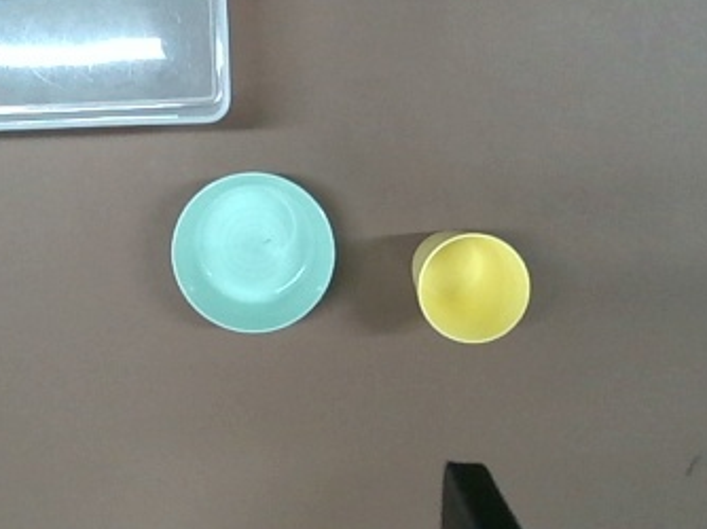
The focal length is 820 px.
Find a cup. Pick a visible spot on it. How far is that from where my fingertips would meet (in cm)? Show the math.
Where the fingertips would meet: pixel (200, 511), depth: about 16.4 cm
Cup: pixel (473, 286), depth: about 60.9 cm
Ahead = object depth - fingertip depth = 60.9 - 16.4 = 44.5 cm
Right of the fingertips: about 17.4 cm
Down from the fingertips: about 0.1 cm
Straight-line distance = sqrt(ahead^2 + right^2 + down^2) = sqrt(44.5^2 + 17.4^2 + 0.1^2) = 47.8 cm
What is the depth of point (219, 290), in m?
0.643
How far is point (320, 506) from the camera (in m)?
0.667
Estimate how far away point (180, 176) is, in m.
0.639
